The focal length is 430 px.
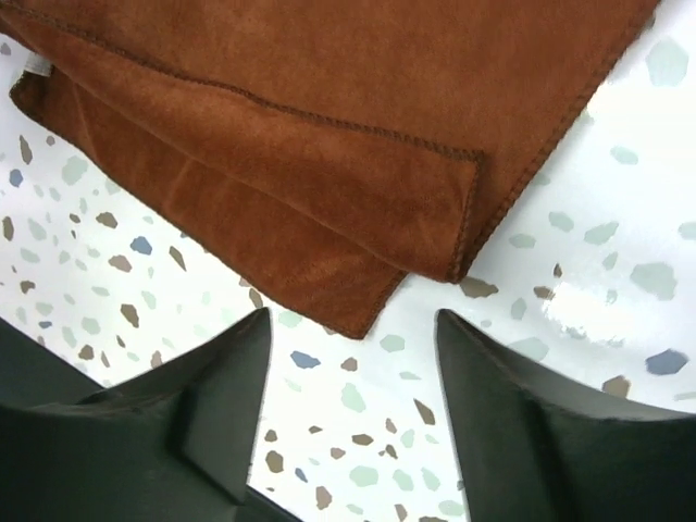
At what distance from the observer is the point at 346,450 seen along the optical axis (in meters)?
0.27

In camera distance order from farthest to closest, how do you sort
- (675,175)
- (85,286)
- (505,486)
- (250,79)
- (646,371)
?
(85,286) > (250,79) > (646,371) > (675,175) > (505,486)

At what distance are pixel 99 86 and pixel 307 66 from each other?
0.11m

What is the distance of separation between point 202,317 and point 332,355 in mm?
94

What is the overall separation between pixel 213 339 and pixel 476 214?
0.13 meters

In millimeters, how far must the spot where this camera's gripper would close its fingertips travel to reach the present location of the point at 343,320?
91

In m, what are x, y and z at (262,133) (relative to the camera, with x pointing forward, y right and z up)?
(0.214, -0.047, 0.067)

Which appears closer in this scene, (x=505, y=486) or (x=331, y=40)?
(x=505, y=486)

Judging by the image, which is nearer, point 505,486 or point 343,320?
point 505,486

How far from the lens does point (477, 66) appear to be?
0.594ft

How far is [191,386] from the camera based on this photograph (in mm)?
81

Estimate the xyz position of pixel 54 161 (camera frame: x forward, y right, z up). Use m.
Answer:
(0.293, -0.209, 0.074)

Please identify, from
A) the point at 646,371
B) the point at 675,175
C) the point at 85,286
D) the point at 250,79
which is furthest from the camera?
the point at 85,286

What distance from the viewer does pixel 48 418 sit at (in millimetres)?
43

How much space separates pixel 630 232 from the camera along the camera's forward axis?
183 mm

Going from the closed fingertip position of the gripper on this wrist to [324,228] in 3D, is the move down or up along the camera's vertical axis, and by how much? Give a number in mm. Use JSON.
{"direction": "up", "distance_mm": 38}

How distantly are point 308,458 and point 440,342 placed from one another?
182 mm

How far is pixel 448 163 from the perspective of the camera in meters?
0.19

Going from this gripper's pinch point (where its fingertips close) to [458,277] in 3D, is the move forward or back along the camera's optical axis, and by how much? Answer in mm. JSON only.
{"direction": "forward", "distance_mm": 48}

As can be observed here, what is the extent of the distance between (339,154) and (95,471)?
0.17 m

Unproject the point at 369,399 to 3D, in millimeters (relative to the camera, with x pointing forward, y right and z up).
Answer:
(254, 7, -78)

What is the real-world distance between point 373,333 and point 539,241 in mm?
100

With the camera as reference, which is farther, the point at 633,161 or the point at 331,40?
the point at 331,40

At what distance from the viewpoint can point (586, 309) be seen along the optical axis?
7.77 inches

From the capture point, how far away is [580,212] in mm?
187

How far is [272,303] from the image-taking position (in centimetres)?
26.0

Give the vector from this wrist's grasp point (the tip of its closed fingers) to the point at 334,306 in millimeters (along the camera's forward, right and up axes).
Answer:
(89, -11, -3)
